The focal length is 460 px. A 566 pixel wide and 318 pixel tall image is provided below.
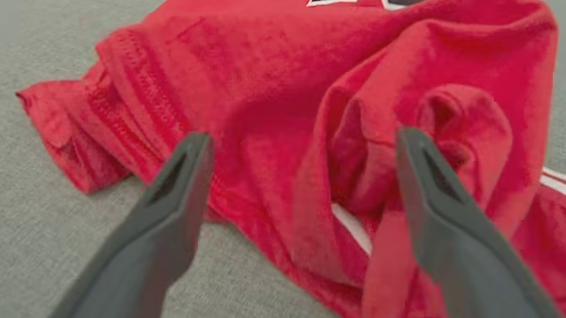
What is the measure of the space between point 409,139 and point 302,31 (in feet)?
0.27

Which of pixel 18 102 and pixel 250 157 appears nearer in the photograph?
pixel 250 157

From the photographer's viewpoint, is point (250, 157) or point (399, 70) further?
point (250, 157)

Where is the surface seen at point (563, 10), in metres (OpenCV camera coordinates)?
(0.319, -0.168, 0.499)

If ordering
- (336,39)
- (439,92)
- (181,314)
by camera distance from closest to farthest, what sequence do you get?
(439,92), (336,39), (181,314)

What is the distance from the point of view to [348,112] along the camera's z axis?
5.60 inches

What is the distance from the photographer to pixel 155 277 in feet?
0.26

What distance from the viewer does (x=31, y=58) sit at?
1.027 ft

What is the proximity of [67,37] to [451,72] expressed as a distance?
0.29 m

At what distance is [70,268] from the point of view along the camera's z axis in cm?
20.2

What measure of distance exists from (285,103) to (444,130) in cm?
6.6

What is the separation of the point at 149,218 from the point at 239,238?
0.12 m

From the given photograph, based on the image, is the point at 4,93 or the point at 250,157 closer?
the point at 250,157

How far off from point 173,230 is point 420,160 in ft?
0.17

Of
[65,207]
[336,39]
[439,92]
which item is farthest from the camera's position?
[65,207]

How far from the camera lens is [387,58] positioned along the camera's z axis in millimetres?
144

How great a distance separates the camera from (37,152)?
0.25m

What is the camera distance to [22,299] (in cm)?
19.4

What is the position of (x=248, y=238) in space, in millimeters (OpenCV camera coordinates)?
(-15, 35, 206)

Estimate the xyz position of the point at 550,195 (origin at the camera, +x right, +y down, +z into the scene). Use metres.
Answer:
(0.105, 0.014, 0.181)

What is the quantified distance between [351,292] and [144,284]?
0.12 metres

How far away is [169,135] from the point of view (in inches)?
7.95

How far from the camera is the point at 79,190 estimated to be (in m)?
0.23
